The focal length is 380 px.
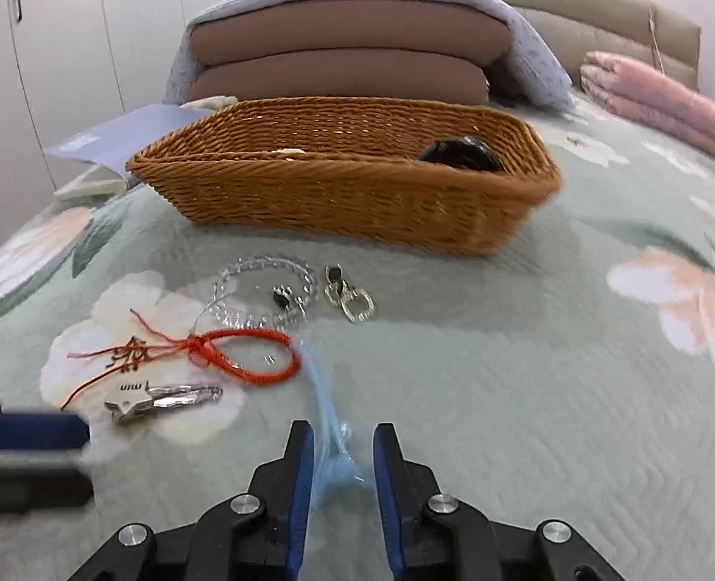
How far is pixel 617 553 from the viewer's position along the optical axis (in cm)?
8.5

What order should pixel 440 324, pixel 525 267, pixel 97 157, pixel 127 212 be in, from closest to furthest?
pixel 440 324 → pixel 525 267 → pixel 127 212 → pixel 97 157

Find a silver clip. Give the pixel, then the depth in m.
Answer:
(162, 398), 0.148 m

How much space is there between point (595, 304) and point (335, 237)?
0.17 metres

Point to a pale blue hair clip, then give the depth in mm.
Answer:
[332, 431], 134 mm

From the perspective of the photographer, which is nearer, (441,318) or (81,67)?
(441,318)

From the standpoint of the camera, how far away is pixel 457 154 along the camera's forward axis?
23.2 centimetres

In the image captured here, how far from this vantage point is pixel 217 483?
11.8cm

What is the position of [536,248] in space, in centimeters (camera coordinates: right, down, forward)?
(12.0, -3.1, 23.2)

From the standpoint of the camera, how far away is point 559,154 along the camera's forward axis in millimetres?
413

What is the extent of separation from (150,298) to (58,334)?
72 millimetres

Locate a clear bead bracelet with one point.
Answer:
(262, 291)

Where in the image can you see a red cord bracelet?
[246, 352]

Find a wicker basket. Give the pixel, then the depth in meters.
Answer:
(345, 175), 0.184 meters

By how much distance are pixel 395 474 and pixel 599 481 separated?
91mm

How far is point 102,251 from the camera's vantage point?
259 millimetres

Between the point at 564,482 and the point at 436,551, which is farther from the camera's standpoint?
the point at 564,482

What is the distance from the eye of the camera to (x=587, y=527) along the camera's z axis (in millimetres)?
96

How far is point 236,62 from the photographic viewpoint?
0.65 m

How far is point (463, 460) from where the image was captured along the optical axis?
12.2cm

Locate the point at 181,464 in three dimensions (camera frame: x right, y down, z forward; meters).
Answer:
(-0.069, 0.066, 0.123)

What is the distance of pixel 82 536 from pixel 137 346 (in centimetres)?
10.4

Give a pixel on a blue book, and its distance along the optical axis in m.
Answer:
(119,139), 0.408 m
